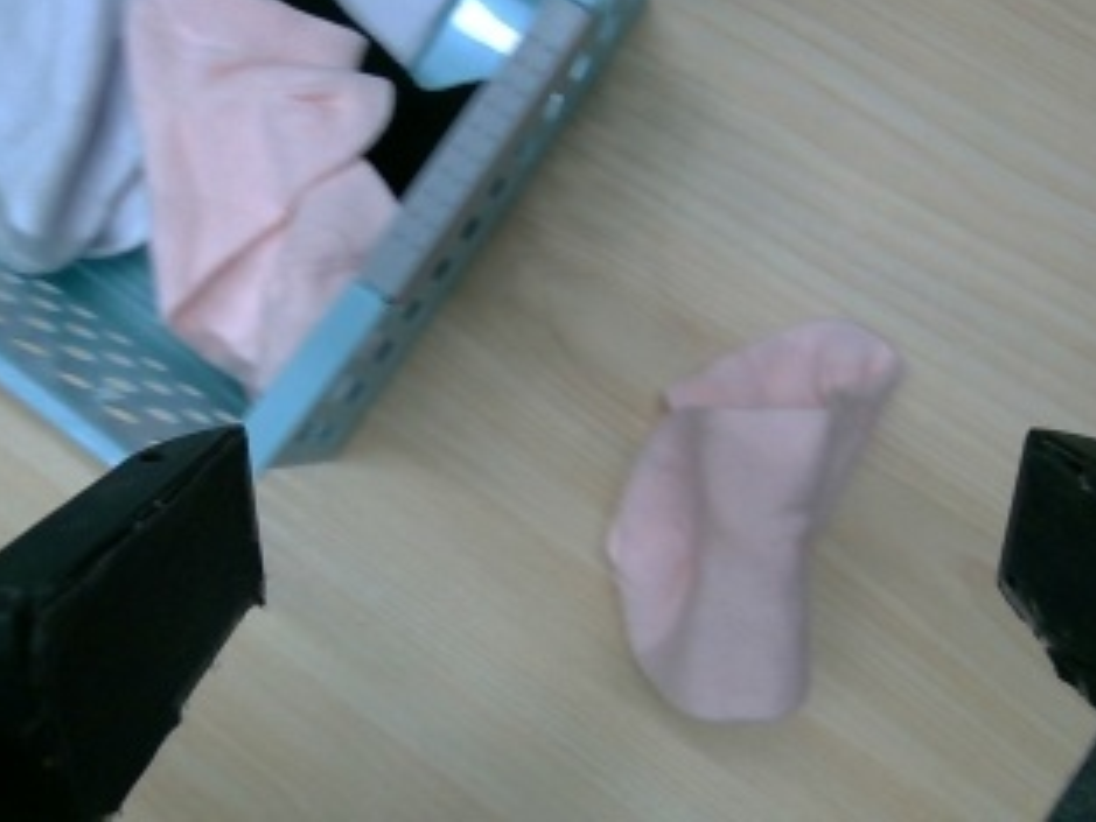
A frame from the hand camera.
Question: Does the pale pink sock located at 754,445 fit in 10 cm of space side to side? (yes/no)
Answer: yes

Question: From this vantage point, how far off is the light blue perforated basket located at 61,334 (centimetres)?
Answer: approx. 20.9 cm

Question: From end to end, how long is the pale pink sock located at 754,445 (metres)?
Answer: approx. 0.124 m

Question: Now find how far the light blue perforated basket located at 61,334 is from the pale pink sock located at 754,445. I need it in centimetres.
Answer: approx. 20.4 cm

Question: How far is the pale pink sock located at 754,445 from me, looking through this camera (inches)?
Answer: approx. 9.4 in

